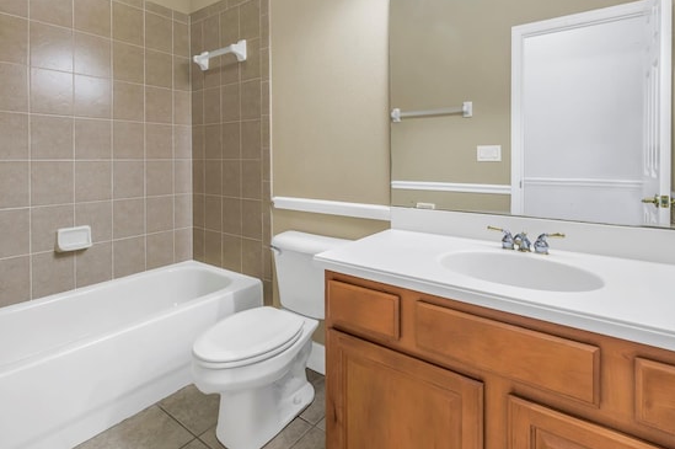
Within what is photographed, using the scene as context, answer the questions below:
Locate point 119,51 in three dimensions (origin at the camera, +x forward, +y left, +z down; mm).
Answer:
(2187, 1291, -1028)

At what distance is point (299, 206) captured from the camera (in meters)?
2.04

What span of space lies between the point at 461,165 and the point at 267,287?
1.32 metres

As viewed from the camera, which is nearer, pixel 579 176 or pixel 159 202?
pixel 579 176

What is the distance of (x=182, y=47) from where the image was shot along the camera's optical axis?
252 cm

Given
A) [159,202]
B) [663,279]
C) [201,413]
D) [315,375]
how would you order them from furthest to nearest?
1. [159,202]
2. [315,375]
3. [201,413]
4. [663,279]

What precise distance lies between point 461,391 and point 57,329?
2.05m

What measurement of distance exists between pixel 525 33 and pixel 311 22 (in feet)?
3.35

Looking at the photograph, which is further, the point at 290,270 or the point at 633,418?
the point at 290,270

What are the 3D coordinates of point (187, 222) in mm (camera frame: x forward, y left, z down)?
(2650, 1066, -18)

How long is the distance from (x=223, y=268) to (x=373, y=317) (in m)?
1.60

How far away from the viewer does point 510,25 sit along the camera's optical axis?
1.42 metres

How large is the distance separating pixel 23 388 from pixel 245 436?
813 mm

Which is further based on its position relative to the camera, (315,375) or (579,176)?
(315,375)

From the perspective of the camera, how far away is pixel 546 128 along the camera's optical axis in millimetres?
1377

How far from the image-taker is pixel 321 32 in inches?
73.8

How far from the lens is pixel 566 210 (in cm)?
135

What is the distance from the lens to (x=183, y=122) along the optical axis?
256 centimetres

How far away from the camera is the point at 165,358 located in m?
1.79

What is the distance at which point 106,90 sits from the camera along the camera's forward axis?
2.14 meters

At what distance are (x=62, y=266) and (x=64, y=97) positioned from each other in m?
0.92

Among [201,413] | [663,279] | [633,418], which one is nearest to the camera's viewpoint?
[633,418]

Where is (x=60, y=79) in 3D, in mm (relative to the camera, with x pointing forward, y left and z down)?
(1959, 1477, -774)
